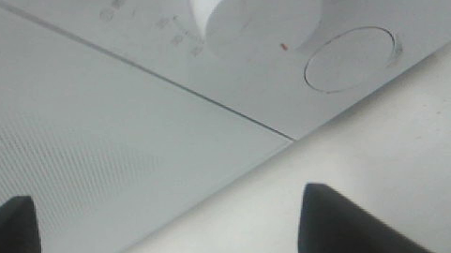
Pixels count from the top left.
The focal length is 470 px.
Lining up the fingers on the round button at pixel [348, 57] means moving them 3 inches to the right and 1 inch up.
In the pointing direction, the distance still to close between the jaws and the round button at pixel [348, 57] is 3 inches.
